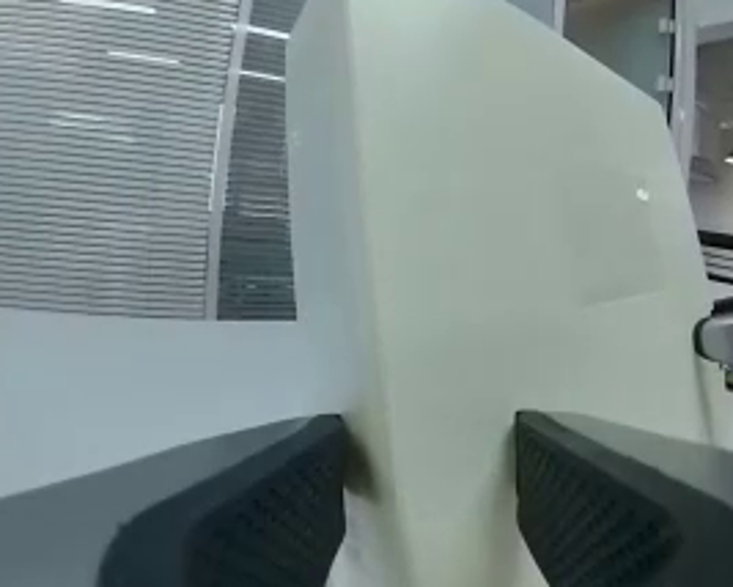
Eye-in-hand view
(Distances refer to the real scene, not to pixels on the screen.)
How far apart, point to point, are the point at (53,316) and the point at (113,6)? Estimated: 82.2 centimeters.
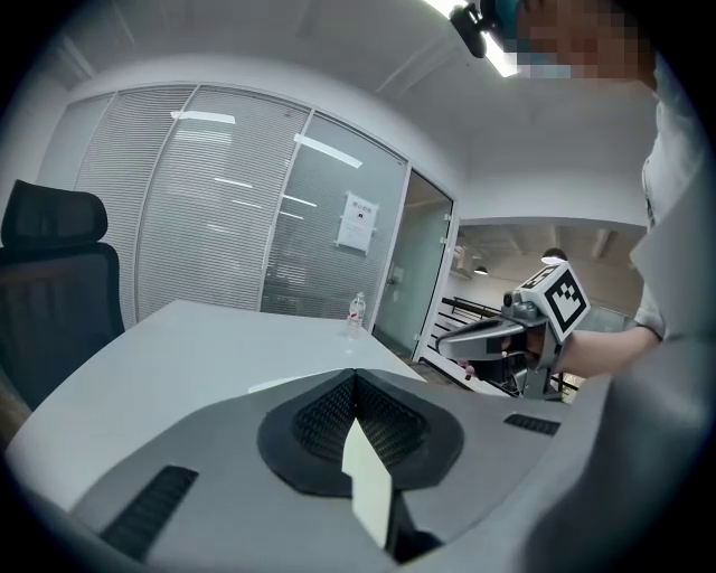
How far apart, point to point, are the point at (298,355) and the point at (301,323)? Estimated: 28.3 centimeters.
